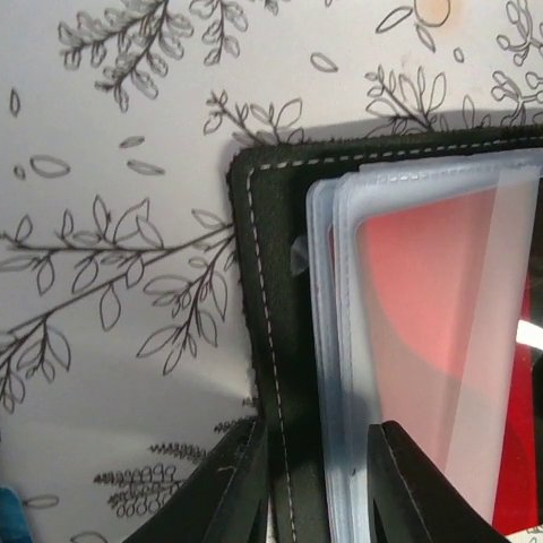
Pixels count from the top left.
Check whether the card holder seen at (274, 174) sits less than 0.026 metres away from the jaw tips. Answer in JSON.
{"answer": false}

